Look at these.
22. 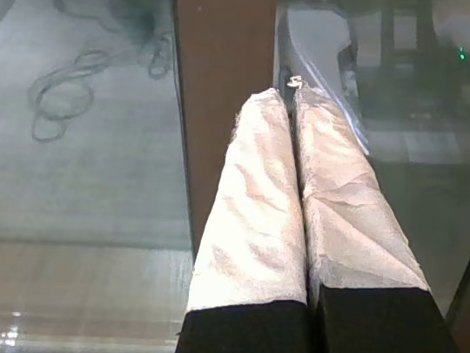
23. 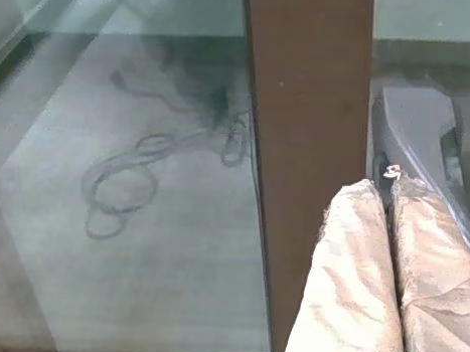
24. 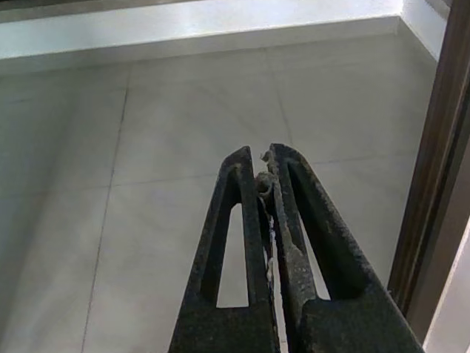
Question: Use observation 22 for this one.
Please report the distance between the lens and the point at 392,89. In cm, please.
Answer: 58.5 cm.

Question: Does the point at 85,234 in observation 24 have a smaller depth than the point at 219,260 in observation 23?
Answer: No.

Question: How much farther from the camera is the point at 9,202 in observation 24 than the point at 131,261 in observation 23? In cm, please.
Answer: 69.0 cm.

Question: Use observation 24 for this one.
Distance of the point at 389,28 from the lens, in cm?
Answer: 193.0 cm.

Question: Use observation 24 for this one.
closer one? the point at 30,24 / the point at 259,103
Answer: The point at 259,103.

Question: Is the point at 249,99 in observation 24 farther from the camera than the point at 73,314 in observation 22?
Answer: Yes.

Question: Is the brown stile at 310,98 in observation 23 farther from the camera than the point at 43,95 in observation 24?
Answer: No.

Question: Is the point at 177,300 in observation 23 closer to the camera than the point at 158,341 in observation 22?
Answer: Yes.

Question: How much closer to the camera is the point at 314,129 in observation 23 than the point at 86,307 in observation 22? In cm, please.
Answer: 42.6 cm.

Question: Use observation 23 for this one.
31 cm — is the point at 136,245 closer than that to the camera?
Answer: No.

